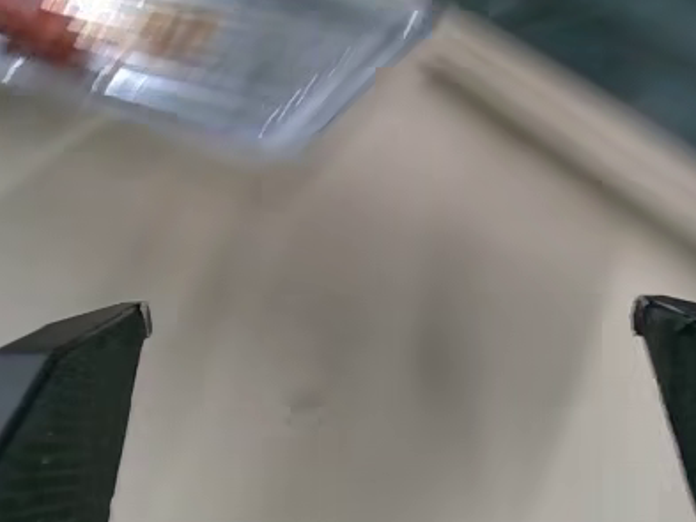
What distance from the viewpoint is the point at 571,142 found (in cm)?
32.6

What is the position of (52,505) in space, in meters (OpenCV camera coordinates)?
(-0.029, 0.024, 0.069)

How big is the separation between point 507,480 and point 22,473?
0.596 ft

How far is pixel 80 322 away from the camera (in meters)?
0.092

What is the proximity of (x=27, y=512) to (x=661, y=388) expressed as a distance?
0.081 m

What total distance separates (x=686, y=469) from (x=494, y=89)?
11.59 inches

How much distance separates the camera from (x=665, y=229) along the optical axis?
303 mm

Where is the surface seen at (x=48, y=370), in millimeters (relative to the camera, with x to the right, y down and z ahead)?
(-31, 11, 72)

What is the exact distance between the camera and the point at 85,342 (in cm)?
8.1

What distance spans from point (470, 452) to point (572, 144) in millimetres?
167

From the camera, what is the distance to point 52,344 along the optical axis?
7.8cm

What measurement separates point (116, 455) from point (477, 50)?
1.086 ft

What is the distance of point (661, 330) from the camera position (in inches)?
3.72

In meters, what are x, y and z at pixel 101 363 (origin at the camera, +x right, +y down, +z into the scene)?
(-0.030, 0.012, 0.085)

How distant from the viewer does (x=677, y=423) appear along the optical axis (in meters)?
0.090

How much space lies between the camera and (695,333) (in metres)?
0.085

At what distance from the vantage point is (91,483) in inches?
3.10
